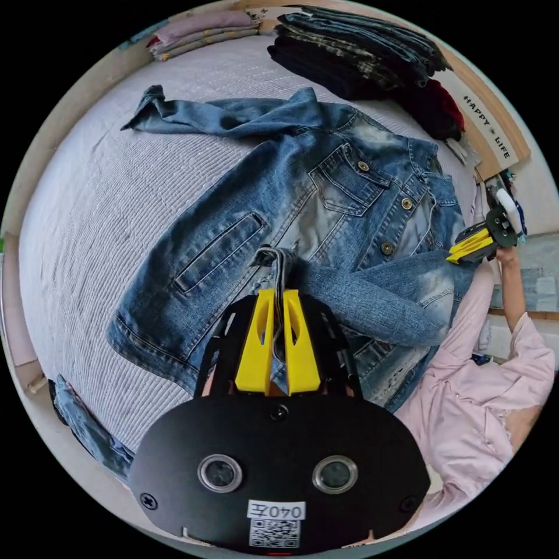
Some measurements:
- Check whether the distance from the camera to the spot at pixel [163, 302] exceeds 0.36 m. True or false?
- False
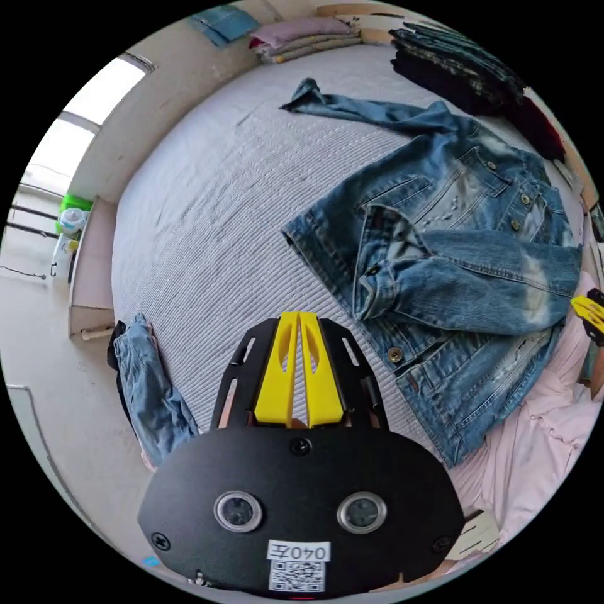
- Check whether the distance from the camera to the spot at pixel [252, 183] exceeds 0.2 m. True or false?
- True
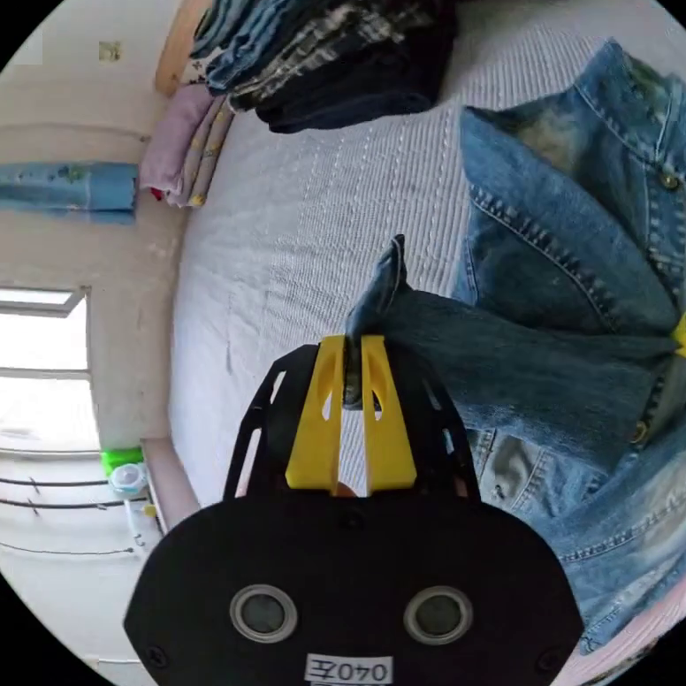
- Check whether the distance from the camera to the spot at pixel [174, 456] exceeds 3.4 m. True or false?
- False
